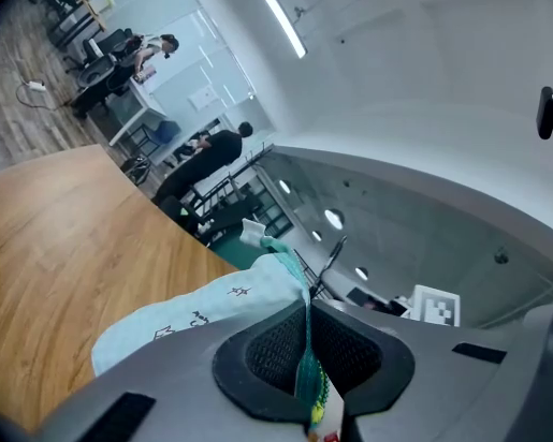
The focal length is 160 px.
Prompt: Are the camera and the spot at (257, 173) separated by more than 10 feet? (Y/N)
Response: Y.

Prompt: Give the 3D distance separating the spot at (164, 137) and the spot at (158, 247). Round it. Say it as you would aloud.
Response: Nine feet.

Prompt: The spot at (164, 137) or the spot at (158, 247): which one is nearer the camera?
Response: The spot at (158, 247).

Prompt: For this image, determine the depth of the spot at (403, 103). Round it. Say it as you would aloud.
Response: Six feet.

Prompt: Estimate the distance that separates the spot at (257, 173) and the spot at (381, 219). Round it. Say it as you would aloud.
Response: Sixteen feet.

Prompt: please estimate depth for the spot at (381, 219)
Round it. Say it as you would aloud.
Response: Twelve feet.

